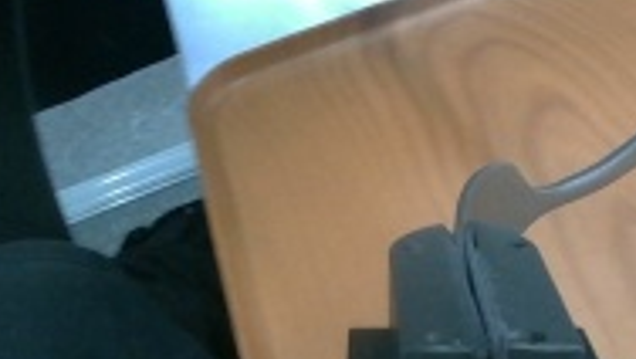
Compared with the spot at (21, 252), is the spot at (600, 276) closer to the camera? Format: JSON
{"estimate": true}
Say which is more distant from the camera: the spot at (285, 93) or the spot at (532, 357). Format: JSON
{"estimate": "spot at (285, 93)"}
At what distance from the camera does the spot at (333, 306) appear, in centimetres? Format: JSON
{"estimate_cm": 26.1}
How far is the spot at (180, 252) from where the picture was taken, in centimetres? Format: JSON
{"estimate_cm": 40.0}
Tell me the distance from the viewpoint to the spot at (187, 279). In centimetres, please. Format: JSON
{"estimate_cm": 38.0}
